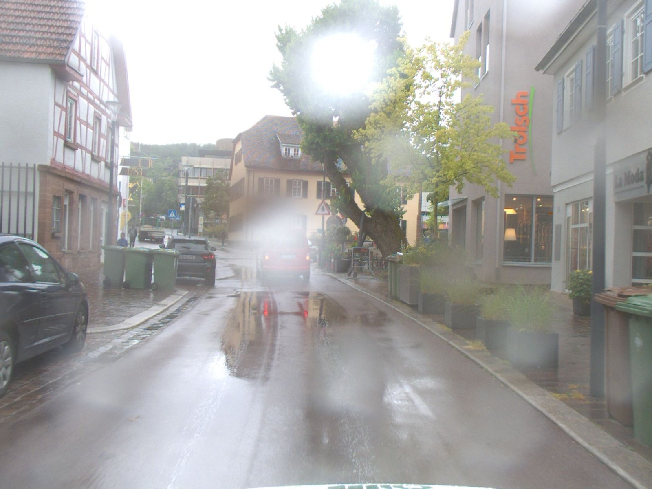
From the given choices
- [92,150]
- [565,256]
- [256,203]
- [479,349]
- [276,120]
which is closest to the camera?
[479,349]

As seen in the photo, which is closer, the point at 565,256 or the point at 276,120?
the point at 565,256

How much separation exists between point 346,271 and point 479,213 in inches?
233

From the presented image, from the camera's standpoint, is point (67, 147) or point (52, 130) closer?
point (52, 130)

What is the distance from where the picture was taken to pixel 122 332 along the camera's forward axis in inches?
406

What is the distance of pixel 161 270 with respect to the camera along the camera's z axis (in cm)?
1812

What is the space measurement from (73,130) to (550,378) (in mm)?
17592

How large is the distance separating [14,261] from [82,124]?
1679 centimetres

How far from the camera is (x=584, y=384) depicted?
6.73 meters

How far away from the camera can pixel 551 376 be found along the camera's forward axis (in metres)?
7.47

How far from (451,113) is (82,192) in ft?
41.8

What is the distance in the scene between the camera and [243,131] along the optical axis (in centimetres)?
6343

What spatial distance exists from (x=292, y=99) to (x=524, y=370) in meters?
20.6

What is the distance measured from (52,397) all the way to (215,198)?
2834 inches

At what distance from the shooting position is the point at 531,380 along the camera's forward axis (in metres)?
7.34

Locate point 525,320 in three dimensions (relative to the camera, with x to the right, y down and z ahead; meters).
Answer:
(2.45, 0.89, 8.02)

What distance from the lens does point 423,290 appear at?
14.0m

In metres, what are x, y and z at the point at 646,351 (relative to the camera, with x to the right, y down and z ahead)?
(2.40, 0.77, 4.86)

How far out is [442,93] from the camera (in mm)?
15643

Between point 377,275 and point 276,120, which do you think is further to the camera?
point 276,120

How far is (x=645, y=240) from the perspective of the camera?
42.9 ft

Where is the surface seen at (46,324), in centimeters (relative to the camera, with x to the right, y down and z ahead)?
(-295, 81, 705)

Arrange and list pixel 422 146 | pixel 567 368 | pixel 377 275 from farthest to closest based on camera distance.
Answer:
pixel 377 275
pixel 422 146
pixel 567 368
